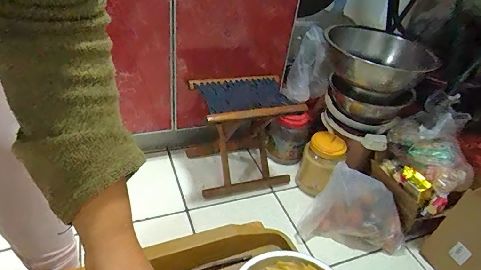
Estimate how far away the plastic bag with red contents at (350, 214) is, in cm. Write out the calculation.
Edge pixels: (296, 225), (401, 226)
Actual size ≈ 31.5 cm
Size in the image = √((401 − 296)² + (226 − 225)²) = 105 px
Focal length ≈ 330 px
Distance = focal length × actual size ÷ size in the image = 330 × 31.5 ÷ 105 = 99.0 cm
